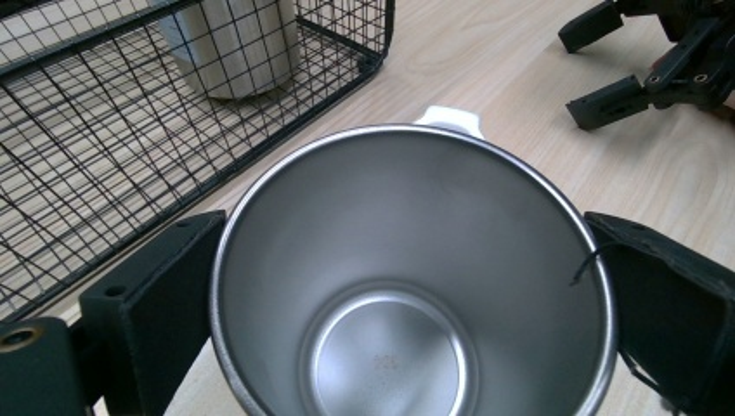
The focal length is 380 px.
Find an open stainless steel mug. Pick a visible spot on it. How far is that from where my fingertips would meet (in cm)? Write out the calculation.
Where the fingertips would meet: at (399, 233), depth ≈ 11.4 cm
Open stainless steel mug: at (408, 260), depth ≈ 13.3 cm
Ahead = object depth - fingertip depth = 13.3 - 11.4 = 1.9 cm
Right of the fingertips ≈ 0.5 cm
Down from the fingertips ≈ 1.1 cm
Straight-line distance = √(ahead² + right² + down²) = √(1.9² + 0.5² + 1.1²) = 2.3 cm
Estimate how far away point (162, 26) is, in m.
0.226
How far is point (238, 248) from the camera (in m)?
0.090
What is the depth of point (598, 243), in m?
0.086
